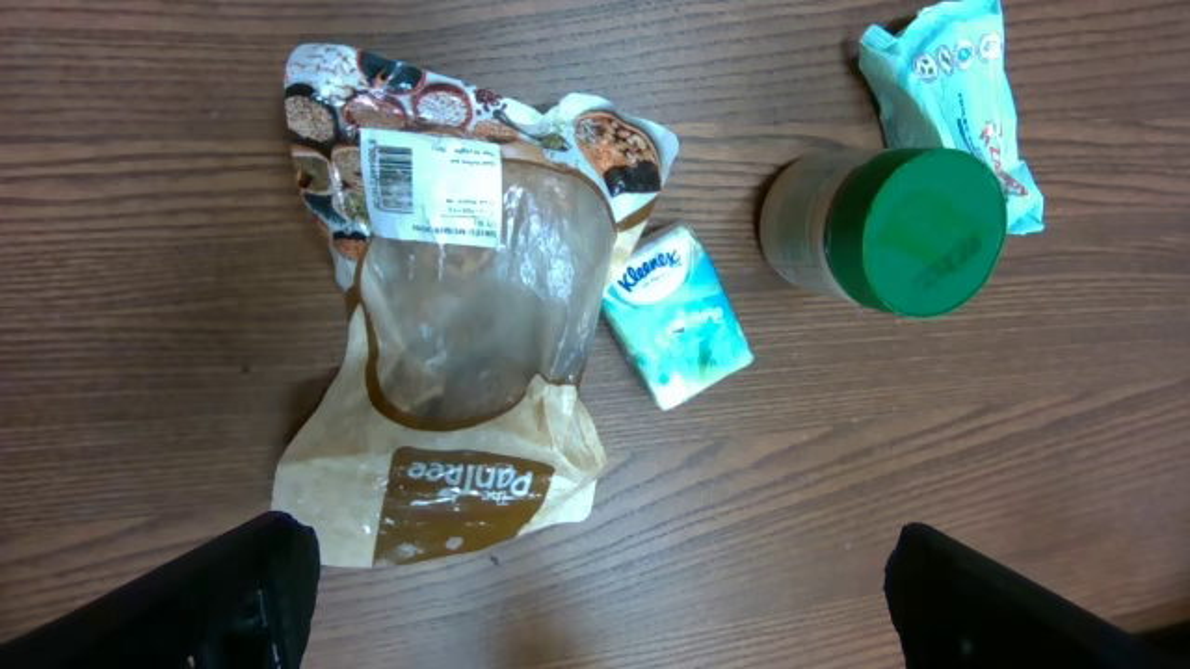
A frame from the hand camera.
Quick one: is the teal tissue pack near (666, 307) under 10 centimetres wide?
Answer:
Yes
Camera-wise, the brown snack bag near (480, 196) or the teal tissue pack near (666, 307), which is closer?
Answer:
The brown snack bag
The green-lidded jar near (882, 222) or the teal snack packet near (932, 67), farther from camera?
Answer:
The teal snack packet
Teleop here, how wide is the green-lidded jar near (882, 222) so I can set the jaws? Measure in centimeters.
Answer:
6 centimetres
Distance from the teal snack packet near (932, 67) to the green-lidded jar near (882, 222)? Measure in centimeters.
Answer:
11 centimetres
